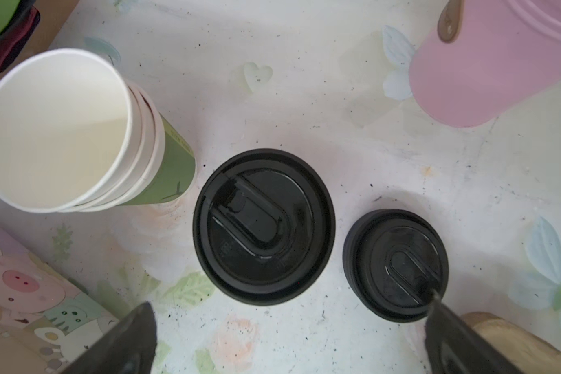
### A vertical partition drawn in the image halfway between the black lid at (263, 225) and the pink cup at (532, 36) splits the picture in two. Which part holds the pink cup at (532, 36): left or right?
right

### If the gripper's shell got scuffed by the pink cup at (532, 36), which side, left or right in the camera's view, would the scuff most likely be on?
right

### If you scatter-plot the objects' pixel coordinates on matplotlib's default y-up axes without inverting them, which of the pink cup at (532, 36) or the black lid at (263, 225) is plotted higher?
the black lid

